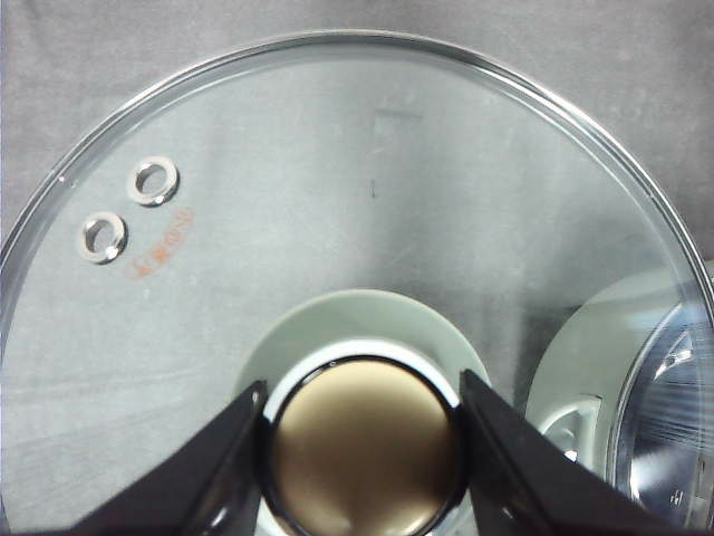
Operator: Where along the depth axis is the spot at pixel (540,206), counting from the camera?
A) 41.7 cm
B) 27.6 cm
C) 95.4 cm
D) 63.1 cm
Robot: A
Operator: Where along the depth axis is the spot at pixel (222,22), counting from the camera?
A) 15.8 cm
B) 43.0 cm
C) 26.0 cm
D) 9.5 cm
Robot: B
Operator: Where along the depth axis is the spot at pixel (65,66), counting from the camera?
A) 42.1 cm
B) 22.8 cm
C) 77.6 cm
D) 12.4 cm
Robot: A
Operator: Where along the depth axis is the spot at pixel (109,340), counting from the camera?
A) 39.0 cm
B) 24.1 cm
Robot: A
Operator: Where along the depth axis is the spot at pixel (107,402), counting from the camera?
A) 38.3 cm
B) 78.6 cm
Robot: A
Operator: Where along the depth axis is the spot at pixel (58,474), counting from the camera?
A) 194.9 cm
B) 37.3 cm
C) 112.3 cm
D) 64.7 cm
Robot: B
